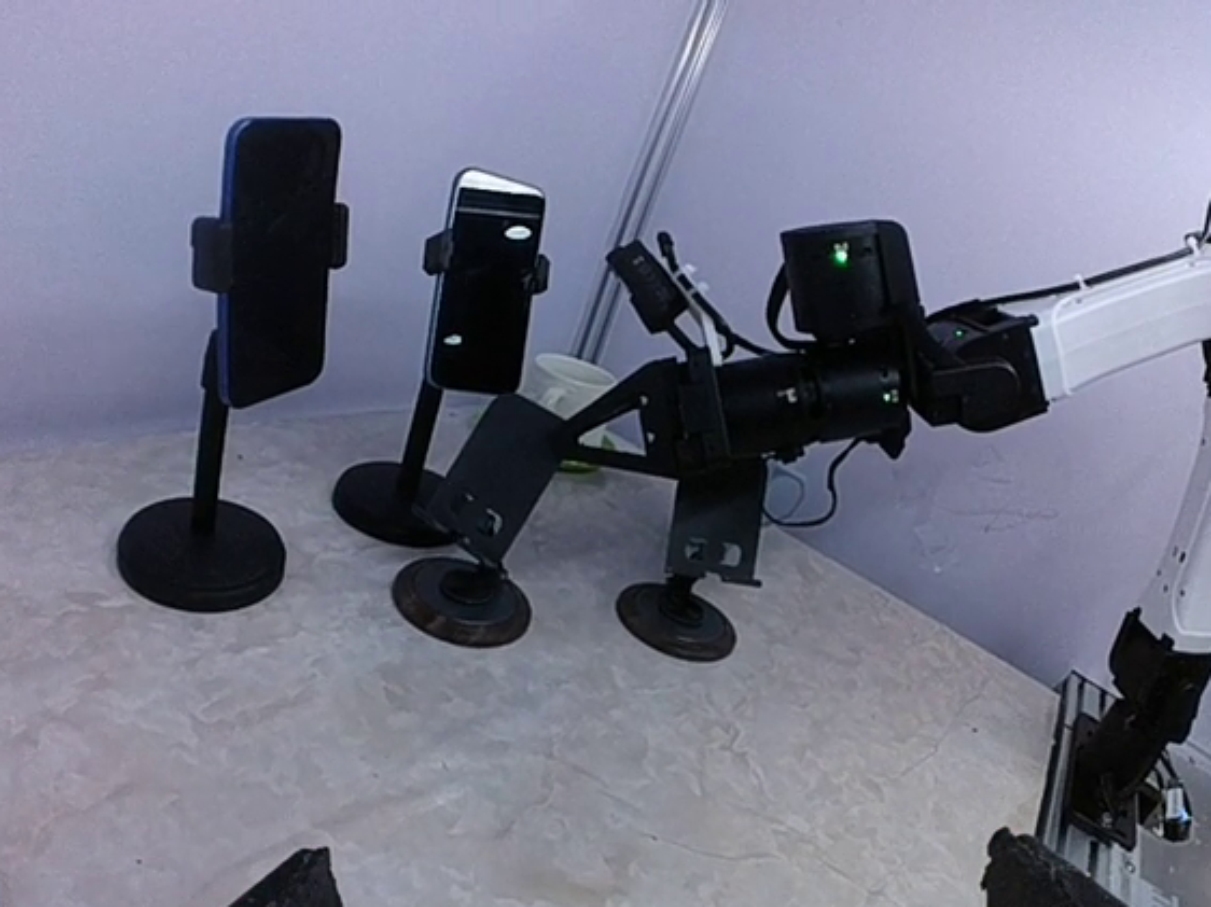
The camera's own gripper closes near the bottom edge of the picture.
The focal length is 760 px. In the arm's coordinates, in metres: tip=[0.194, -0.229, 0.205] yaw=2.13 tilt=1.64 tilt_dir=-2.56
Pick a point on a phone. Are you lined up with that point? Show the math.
Phone: pixel (483, 300)
Going straight down, the gripper lands: below the image
Error right in the image ≈ -0.116 m
Error up in the image ≈ 0.420 m
Image right, in the arm's axes = (cos(yaw), sin(yaw)) = (cos(2.13), sin(2.13)) = (-0.531, 0.848)
Image up, in the arm's axes = (-sin(yaw), cos(yaw)) = (-0.848, -0.531)
Move = error right × image right + error up × image up = -0.116 × (-0.531, 0.848) + 0.420 × (-0.848, -0.531) = (-0.295, -0.321) m
New position = tip + move = (0.194, -0.229) + (-0.295, -0.321) = (-0.101, -0.550) m
Distance to move = √((-0.295)² + (-0.321)²) = 0.436 m
Lined up (within 0.02 m)? 0.436 ≥ 0.02, so no
